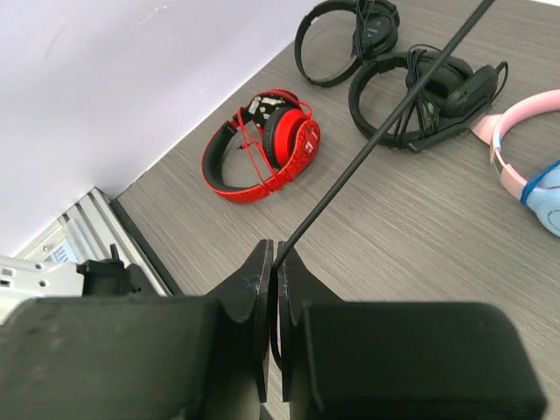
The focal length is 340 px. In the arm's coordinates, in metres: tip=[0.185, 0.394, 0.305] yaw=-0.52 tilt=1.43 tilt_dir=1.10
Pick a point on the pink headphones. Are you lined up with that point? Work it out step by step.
Pink headphones: at (537, 192)
Going straight down, the gripper lands at: (360, 354)
Offset right in the picture: about 0.205 m
Offset up in the picture: about 0.139 m
Picture right, in the arm's axes = (cos(yaw), sin(yaw)) = (cos(-0.52), sin(-0.52)) = (0.868, -0.497)
Picture up, in the arm's axes = (-sin(yaw), cos(yaw)) = (0.497, 0.868)
Move = offset right * picture right + offset up * picture up = 0.205 * (0.868, -0.497) + 0.139 * (0.497, 0.868) = (0.247, 0.019) m
New position = tip + move = (0.185, 0.394) + (0.247, 0.019) = (0.432, 0.413) m
Length of the move = sqrt(0.247^2 + 0.019^2) = 0.248 m
Lined up (within 0.02 m)? 0.248 >= 0.02, so no
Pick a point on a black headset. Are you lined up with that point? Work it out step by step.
Black headset: at (459, 94)
Going straight down, the gripper lands at: (360, 354)
Offset right in the picture: about 0.163 m
Offset up in the picture: about 0.281 m
Picture right, in the arm's axes = (cos(yaw), sin(yaw)) = (cos(-0.52), sin(-0.52)) = (0.868, -0.497)
Picture up, in the arm's axes = (-sin(yaw), cos(yaw)) = (0.497, 0.868)
Move = offset right * picture right + offset up * picture up = 0.163 * (0.868, -0.497) + 0.281 * (0.497, 0.868) = (0.281, 0.163) m
New position = tip + move = (0.185, 0.394) + (0.281, 0.163) = (0.466, 0.557) m
Length of the move = sqrt(0.281^2 + 0.163^2) = 0.325 m
Lined up (within 0.02 m)? 0.325 >= 0.02, so no
